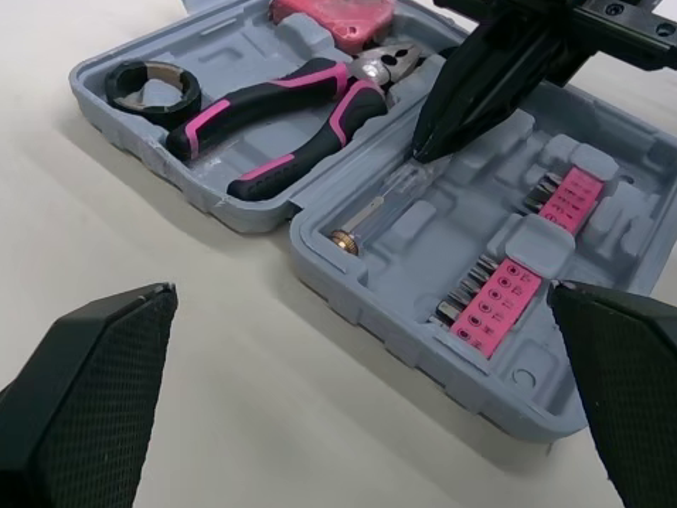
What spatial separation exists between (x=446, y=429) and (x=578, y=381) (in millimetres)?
89

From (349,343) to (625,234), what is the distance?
0.425 feet

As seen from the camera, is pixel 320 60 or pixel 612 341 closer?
pixel 612 341

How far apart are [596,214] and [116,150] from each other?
20.3 cm

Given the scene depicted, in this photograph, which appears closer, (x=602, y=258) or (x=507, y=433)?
(x=507, y=433)

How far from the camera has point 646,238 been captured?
9.17 inches

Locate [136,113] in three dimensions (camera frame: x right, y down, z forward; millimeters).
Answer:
(-85, -58, 227)

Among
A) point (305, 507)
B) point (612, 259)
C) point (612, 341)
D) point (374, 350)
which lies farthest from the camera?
point (612, 259)

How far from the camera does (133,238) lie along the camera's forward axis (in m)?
0.20

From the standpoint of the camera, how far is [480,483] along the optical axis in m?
0.17

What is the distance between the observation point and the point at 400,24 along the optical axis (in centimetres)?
31.7

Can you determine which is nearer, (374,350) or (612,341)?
(612,341)

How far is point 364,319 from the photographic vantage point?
0.19 metres

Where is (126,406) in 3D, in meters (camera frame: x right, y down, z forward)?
(-0.030, 0.022, 0.077)

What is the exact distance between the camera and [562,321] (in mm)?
99

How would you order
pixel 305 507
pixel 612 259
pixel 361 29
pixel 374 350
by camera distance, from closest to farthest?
1. pixel 305 507
2. pixel 374 350
3. pixel 612 259
4. pixel 361 29

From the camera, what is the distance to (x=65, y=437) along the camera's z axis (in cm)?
6.1

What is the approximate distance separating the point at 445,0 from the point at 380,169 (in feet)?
0.31

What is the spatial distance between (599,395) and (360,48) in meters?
0.25

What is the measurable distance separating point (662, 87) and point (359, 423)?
0.976 ft

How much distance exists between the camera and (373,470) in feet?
0.54

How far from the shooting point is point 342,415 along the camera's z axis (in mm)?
173

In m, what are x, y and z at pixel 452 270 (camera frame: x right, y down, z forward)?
(0.041, 0.006, 0.208)
